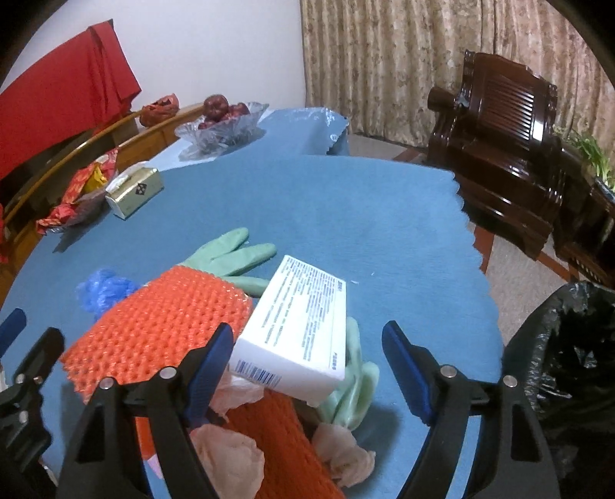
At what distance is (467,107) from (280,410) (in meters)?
1.751

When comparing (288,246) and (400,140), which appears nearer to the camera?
(288,246)

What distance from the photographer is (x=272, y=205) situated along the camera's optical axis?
1.049ft

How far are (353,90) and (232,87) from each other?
1.061 metres

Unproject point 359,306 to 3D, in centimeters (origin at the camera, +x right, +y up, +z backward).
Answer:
(4.5, -3.9, -20.4)

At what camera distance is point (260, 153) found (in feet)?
1.557

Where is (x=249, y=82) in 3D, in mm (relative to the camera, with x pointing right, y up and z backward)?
(-489, 1492, -1506)

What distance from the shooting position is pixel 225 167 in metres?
0.434

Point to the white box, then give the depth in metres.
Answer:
(296, 330), 0.120 metres

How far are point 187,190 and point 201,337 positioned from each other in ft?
1.193

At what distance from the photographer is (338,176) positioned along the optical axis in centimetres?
34.7

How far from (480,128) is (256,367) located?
1.723 meters

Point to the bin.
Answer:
(569,346)

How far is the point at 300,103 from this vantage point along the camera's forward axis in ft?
6.690

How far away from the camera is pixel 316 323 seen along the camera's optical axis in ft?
0.434

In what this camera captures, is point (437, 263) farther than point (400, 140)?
No

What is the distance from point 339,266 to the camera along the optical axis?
23.7 cm

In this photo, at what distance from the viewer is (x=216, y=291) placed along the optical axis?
0.165 meters

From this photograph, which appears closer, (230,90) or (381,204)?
(381,204)
